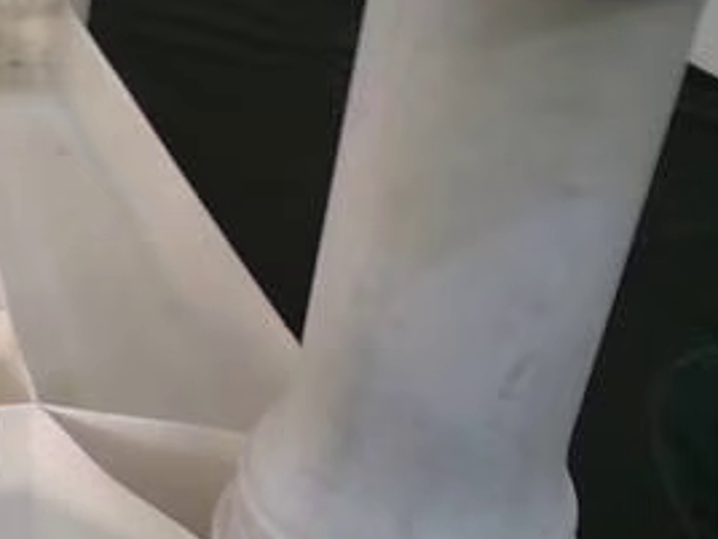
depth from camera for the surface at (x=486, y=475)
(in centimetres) ~14.7 cm
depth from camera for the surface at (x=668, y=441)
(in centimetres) ~10.4 cm
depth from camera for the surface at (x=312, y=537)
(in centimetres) ~15.4 cm
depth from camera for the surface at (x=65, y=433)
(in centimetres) ~18.0 cm
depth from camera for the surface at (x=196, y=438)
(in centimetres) ~19.2 cm
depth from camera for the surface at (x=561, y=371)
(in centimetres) ~14.3 cm
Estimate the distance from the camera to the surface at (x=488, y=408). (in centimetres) ~14.1 cm
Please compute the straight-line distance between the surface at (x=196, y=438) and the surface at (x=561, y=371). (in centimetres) ~7.5 cm
